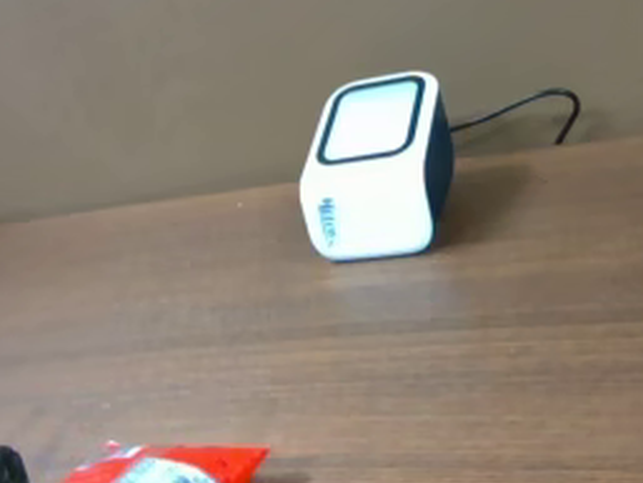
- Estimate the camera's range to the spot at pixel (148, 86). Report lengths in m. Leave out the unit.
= 0.729
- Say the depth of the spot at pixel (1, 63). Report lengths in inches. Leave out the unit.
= 30.4
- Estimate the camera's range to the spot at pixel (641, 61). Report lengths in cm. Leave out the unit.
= 56.3
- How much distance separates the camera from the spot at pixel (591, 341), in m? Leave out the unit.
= 0.399
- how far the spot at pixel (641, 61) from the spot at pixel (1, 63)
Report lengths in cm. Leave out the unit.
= 56.4
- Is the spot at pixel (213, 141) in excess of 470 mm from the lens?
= yes
